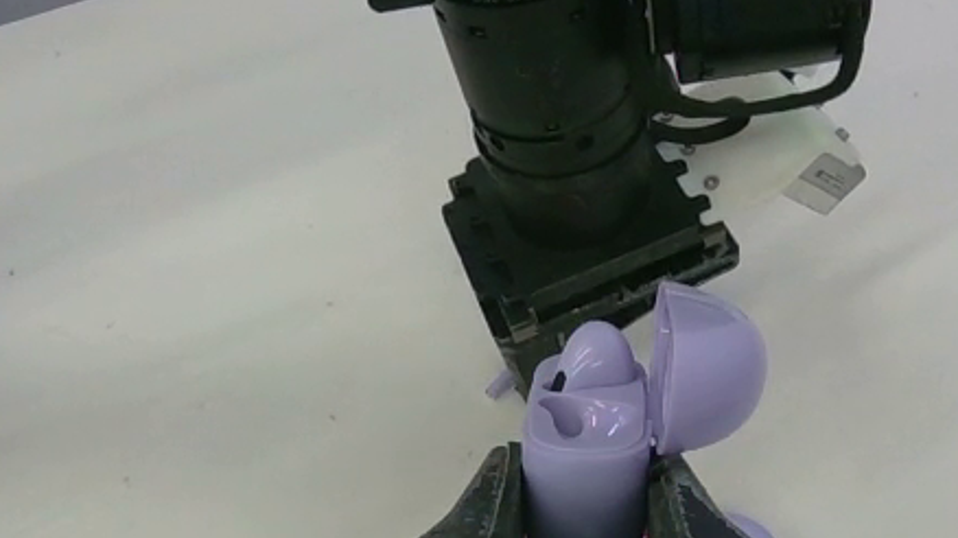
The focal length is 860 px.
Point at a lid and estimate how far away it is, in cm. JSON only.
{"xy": [711, 353], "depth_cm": 12.7}
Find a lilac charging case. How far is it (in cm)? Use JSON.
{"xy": [598, 416], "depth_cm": 13.7}
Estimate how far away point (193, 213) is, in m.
0.46
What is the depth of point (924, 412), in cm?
39.6
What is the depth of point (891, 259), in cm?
45.2
